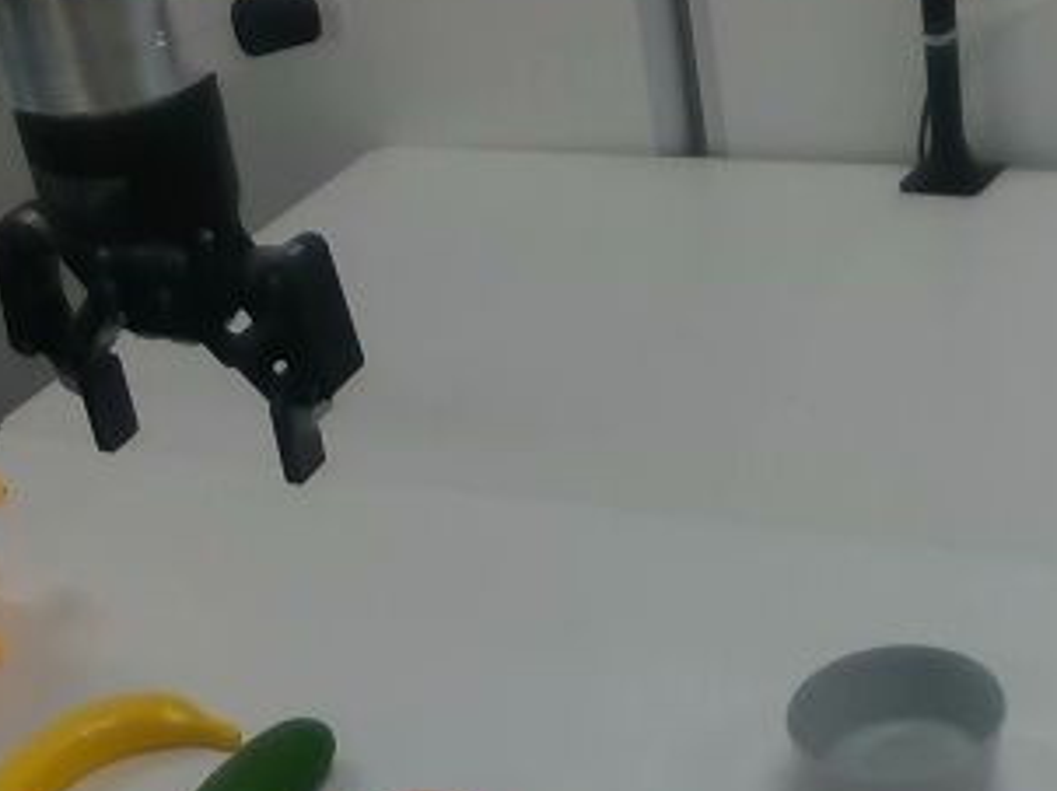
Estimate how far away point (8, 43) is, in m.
0.74
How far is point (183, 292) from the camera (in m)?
0.82
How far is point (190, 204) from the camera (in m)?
0.79
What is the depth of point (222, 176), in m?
0.80
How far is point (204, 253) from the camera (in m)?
0.81
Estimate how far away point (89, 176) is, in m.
0.77
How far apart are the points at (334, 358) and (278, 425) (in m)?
0.04
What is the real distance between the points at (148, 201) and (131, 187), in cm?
0.8
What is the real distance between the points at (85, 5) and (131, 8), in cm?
1.6
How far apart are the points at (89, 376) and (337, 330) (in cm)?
12.1
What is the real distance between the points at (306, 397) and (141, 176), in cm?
10.9
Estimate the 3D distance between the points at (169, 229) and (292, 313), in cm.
5.4
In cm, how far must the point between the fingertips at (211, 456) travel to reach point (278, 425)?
5.5
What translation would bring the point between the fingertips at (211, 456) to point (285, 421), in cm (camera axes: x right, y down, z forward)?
3.8, -1.1, -4.3
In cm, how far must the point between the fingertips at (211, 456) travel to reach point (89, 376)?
5.9
